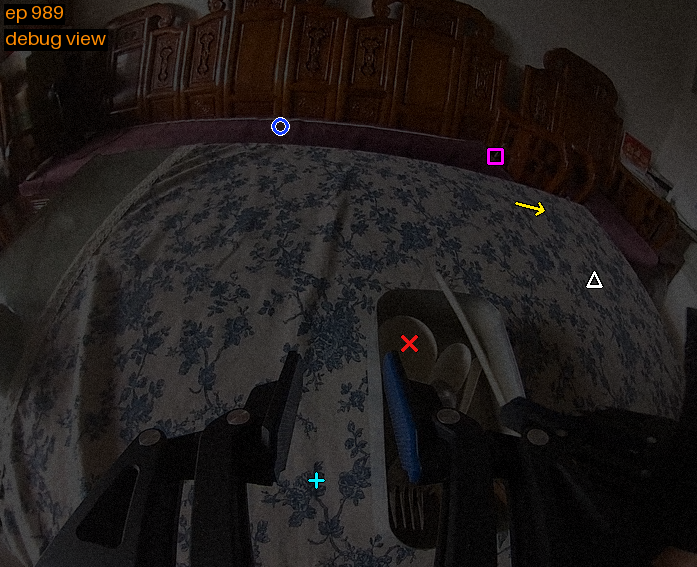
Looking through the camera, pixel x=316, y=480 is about 19.4 cm away.
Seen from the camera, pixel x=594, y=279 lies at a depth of 41.8 cm.
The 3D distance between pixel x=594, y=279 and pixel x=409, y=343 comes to 43.5 cm.
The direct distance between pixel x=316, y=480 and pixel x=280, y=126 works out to 110.5 cm.
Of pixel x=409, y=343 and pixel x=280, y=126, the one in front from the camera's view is pixel x=409, y=343.
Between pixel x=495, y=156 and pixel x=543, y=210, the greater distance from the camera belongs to pixel x=495, y=156.
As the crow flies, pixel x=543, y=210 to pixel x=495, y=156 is 60.7 cm.
